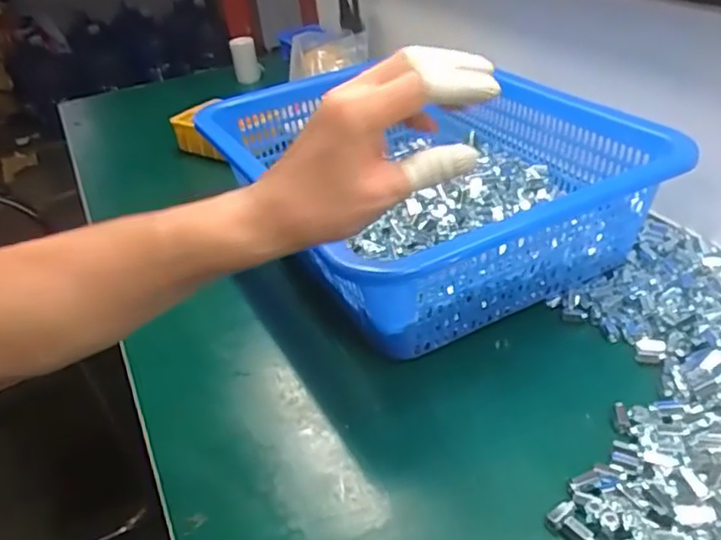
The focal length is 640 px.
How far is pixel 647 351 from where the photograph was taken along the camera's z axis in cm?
53.3

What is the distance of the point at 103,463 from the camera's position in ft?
3.640

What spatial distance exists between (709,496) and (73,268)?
41.2 centimetres

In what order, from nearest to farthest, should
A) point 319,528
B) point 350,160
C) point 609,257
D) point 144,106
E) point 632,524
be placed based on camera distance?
point 350,160
point 632,524
point 319,528
point 609,257
point 144,106

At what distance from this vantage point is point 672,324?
0.549 m

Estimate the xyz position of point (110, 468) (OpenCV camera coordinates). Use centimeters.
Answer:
(-44.0, 34.9, 112.5)

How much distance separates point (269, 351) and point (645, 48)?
1.639ft

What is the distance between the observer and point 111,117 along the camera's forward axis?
1244 millimetres

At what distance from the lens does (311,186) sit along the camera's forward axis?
34.9cm

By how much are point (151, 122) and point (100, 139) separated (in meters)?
0.104

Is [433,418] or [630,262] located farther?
[630,262]

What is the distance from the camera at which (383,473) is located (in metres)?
0.500

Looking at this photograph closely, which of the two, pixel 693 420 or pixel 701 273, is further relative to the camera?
pixel 701 273

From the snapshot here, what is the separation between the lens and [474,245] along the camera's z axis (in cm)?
46.7

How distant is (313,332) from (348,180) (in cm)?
27.8

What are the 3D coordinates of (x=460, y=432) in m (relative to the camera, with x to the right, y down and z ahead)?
(0.079, 0.128, 0.504)

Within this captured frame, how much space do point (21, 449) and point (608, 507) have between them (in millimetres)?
966

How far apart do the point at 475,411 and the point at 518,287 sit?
0.389ft

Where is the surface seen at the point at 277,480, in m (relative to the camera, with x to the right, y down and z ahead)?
(-0.061, 0.153, 0.465)

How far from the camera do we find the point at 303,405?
527 millimetres

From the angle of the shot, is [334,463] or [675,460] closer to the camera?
[675,460]

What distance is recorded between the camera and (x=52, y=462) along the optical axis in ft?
3.529

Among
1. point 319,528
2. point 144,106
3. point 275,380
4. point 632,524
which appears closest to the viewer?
point 632,524
